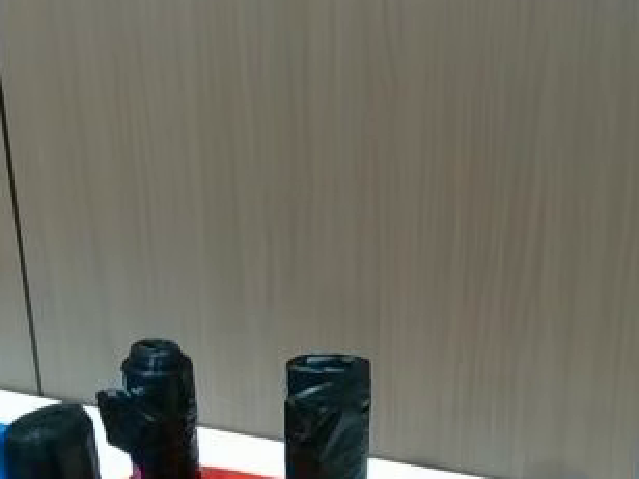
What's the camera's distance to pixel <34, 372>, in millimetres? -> Around 756 millimetres.
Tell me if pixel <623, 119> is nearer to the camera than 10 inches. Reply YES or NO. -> NO
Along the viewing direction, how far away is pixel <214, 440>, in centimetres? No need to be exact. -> The camera is 68 centimetres from pixel <214, 440>.
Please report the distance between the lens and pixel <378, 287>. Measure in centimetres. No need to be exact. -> It's 61 centimetres away.
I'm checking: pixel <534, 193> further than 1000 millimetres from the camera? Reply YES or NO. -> NO
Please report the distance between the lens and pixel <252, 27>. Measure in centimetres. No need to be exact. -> I'd estimate 59 centimetres.
